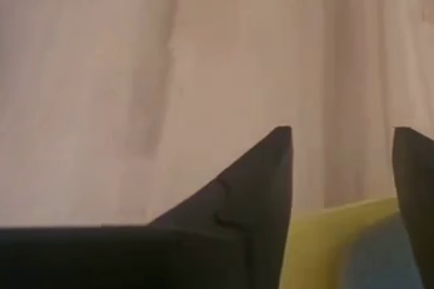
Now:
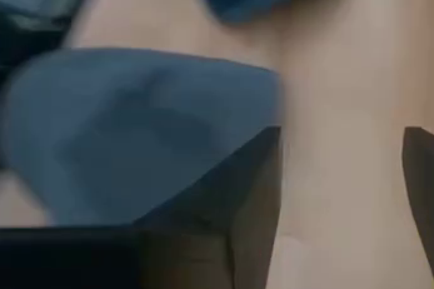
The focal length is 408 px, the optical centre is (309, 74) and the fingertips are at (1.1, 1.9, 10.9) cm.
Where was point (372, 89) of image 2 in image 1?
[94, 16]
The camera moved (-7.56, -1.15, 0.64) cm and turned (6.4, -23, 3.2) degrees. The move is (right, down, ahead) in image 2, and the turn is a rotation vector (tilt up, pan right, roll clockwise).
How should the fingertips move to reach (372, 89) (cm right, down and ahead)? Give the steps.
In image 1: (94, 16)
Lens distortion: small
Without the rotation = (94, 16) rotated by (-6.4, 23, -3.2) degrees = (274, 73)
Parallax in x = 274 - 372 = -98 px
Pixels from centre = 274 - 309 = -35 px
Depth = (focal length * move right - pixels from centre * move ahead) / parallax = (408 * (-7.56) - (-35) * 0.64) / (-98) = (-3084.48 - (-22.4)) / (-98) = -3062.08 / (-98) = 31.2 cm
Right of the camera = (x - centre x) * depth / focal length = (372 - 309) * 31.2 / 408 = 4.8 cm
Down from the camera = (y - centre y) * depth / focal length = (89 - 74) * 31.2 / 408 = 1.1 cm
From the fingertips = (right, down, depth) - fingertips = (4.8, 1.1, 31.2) - (1.1, 1.9, 10.9) = (3.7, -0.8, 20.3) cm
Would closing now pinch that exact spot? no
